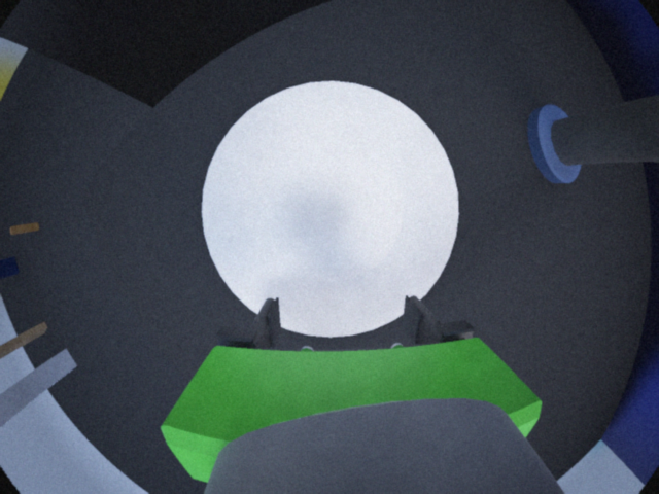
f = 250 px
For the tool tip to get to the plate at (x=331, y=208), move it 0.005 m left, 0.058 m up and 0.061 m forward.
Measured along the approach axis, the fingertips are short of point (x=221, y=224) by 0.051 m.
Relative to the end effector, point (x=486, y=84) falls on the right.
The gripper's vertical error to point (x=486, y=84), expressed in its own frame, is 0.191 m up.
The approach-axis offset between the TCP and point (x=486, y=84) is 0.069 m.
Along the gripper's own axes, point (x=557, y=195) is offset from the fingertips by 0.255 m right, 0.087 m up and 0.065 m forward.
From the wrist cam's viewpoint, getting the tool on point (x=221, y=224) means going up.
